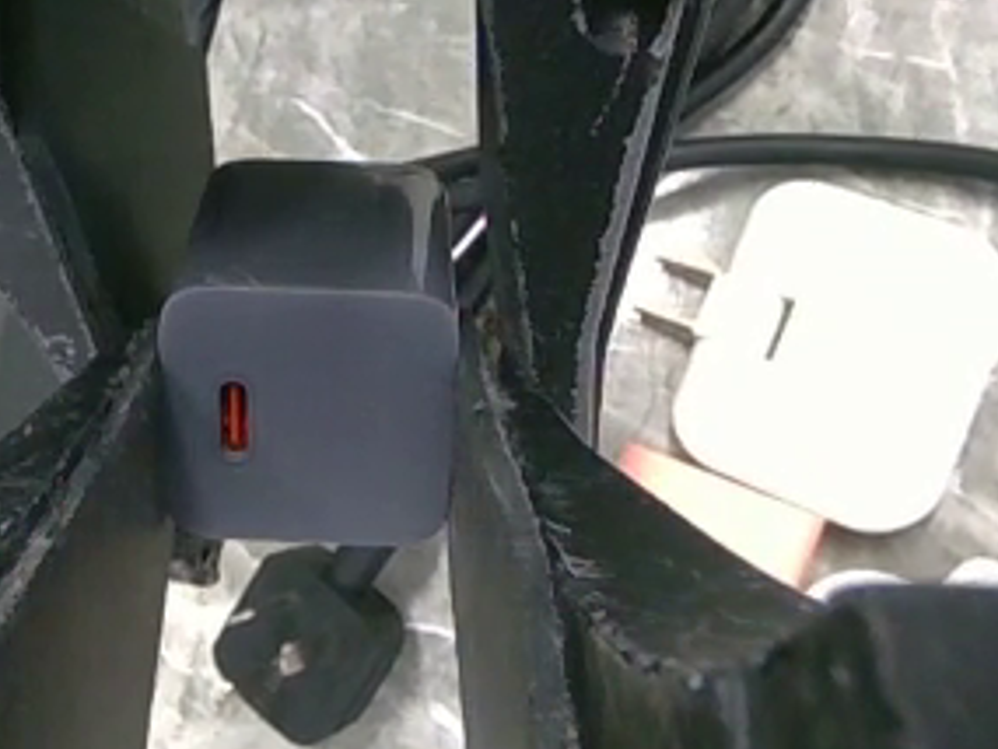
Q: what sideways direction should the dark grey plug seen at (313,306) move in to be centred in the image horizontally?
A: right
Q: Fingers open to 5.9 centimetres. Is the dark grey plug too wide for them? (yes/no)
A: no
